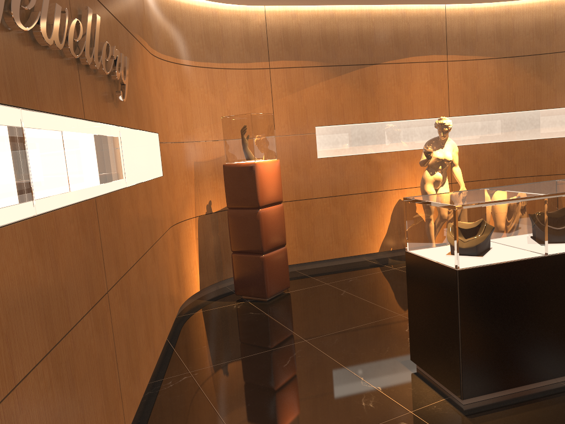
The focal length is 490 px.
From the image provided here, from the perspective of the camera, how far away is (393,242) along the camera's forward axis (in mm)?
6723

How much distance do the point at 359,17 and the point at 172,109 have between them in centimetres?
281

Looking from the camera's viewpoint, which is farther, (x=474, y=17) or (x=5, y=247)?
(x=474, y=17)

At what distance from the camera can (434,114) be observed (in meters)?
6.68

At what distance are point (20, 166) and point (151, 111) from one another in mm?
2719

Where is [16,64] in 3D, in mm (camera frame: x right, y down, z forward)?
(-975, -539, 1793)

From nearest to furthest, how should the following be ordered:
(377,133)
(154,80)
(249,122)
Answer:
(154,80), (249,122), (377,133)

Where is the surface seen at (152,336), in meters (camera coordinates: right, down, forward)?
(-0.96, 0.91, 3.60)

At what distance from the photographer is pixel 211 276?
18.8 ft

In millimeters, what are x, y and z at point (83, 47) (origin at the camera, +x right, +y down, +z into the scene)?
(-990, -817, 2428)

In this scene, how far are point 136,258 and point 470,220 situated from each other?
2.15 meters

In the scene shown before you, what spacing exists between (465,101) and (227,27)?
3.39 meters

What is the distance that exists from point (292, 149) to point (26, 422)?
4.92 meters

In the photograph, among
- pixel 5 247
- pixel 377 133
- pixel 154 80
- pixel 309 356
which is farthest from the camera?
pixel 377 133

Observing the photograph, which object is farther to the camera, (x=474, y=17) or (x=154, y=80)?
(x=474, y=17)

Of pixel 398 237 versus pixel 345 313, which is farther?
pixel 398 237

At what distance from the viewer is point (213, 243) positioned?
574 centimetres

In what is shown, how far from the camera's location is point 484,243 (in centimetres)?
285

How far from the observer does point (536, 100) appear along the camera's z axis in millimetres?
6792

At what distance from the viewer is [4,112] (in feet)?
5.51

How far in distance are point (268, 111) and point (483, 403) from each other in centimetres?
418

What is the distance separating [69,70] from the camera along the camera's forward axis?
2347mm

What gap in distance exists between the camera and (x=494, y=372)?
116 inches
